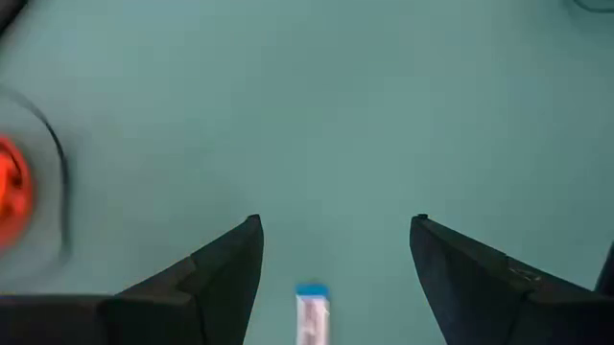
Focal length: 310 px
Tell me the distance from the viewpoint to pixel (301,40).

Roughly 37.4 cm from the viewpoint.

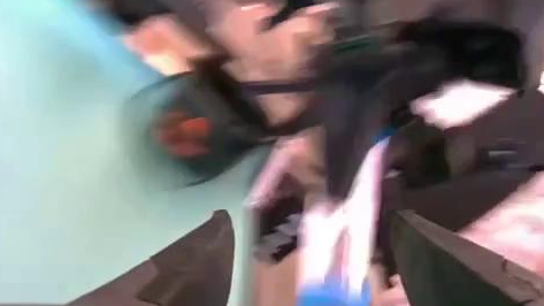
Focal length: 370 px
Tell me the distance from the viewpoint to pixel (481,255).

Roughly 7.4 cm from the viewpoint.

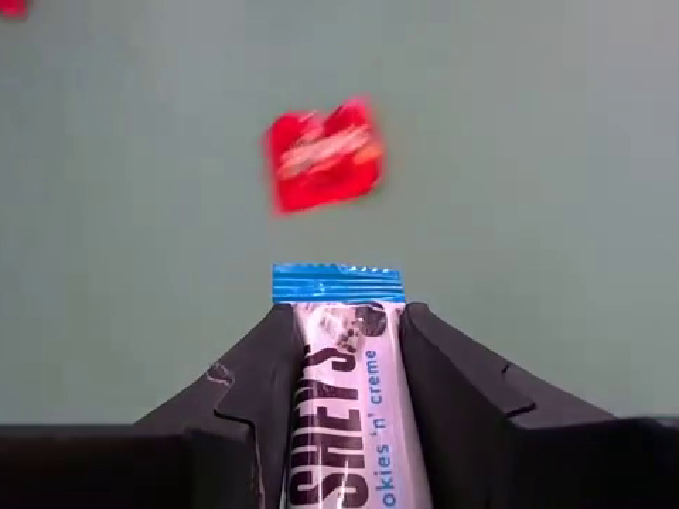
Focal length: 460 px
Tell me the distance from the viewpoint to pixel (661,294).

Roughly 31.2 cm from the viewpoint.

